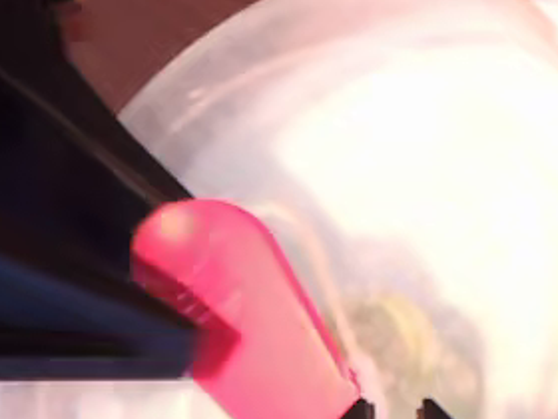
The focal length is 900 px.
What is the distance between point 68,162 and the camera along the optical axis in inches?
7.06

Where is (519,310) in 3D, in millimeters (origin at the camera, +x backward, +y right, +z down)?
(-195, 53, 22)

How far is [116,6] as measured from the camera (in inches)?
14.75

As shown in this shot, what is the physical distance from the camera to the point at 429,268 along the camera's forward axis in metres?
0.210

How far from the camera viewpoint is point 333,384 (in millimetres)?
160

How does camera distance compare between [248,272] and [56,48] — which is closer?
[248,272]

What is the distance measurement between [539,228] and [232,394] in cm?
8.1

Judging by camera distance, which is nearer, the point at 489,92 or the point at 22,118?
the point at 22,118

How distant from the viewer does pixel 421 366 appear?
0.661 feet

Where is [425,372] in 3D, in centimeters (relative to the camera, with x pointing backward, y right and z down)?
(-20.0, 3.3, 3.7)

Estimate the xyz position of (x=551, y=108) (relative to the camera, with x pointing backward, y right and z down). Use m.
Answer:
(-0.203, 0.062, -0.023)

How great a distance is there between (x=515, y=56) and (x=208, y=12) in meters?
0.152

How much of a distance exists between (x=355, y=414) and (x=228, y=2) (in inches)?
9.04

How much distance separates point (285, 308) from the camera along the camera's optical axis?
16.4 cm

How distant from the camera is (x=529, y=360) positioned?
190 mm

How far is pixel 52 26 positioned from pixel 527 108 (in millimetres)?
105

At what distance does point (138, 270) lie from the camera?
0.169 meters

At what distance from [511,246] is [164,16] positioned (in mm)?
193

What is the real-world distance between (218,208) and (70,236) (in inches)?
1.26

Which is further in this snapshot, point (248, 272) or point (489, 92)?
point (489, 92)

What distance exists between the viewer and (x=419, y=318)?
0.207 meters
